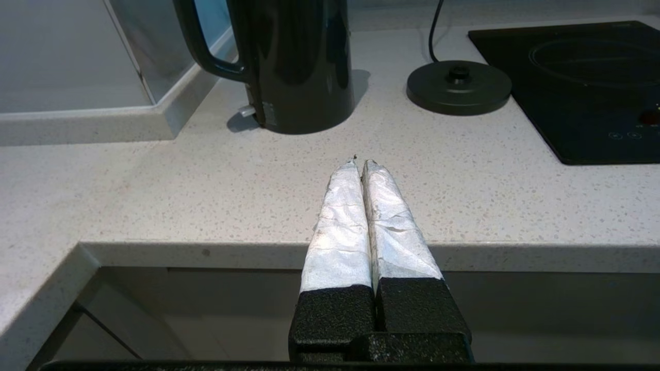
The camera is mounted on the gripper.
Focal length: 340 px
Q1. Where in the image do you see the counter, and how far from the camera (in centimeters)?
A1. (206, 196), 36 cm

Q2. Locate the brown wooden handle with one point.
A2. I can't spot any brown wooden handle.

Q3. how far away is the spot at (295, 115) from the spot at (110, 35)
Round it.
A3. approximately 22 cm

Q4. is the spot at (368, 55) behind the spot at (148, 336) depth-wise
Reply YES or NO.
A4. YES

